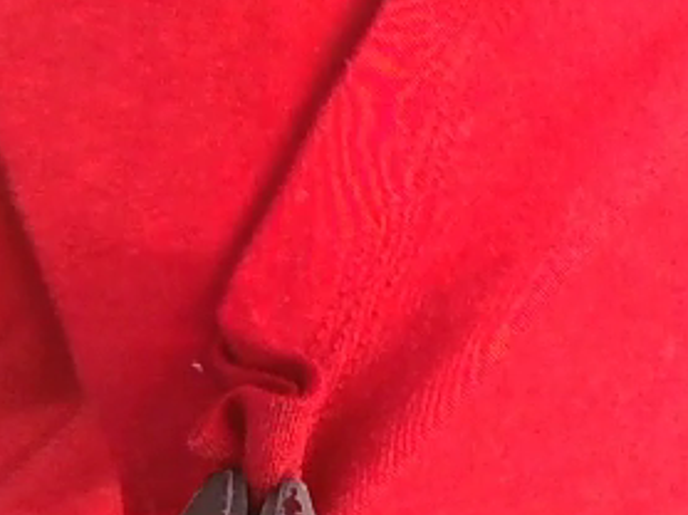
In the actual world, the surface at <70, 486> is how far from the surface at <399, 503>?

8.3 centimeters.

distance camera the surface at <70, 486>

18.1 centimeters.

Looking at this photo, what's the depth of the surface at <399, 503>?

22.9 centimeters.

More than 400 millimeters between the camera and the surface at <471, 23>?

Nope.

